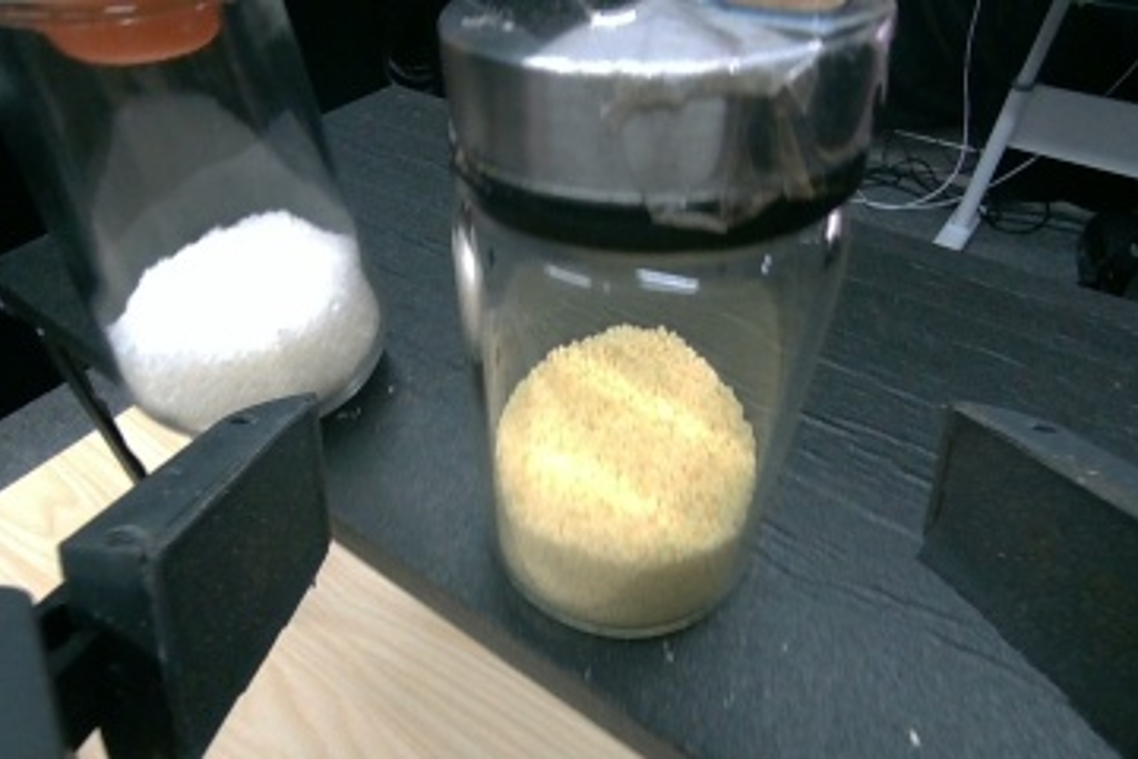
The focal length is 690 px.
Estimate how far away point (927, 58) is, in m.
1.812
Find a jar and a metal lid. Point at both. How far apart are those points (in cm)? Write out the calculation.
Jar: at (146, 90), depth ≈ 11.7 cm
Metal lid: at (681, 109), depth ≈ 6.6 cm
Offset in the image plane ≈ 8.6 cm
Depth offset = 11.7 − 6.6 = 5.1 cm
Distance = √(offset in the image plane² + depth offset²) = √(8.6² + 5.1²) = 10.0 cm
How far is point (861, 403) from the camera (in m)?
0.183
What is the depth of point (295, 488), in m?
0.083
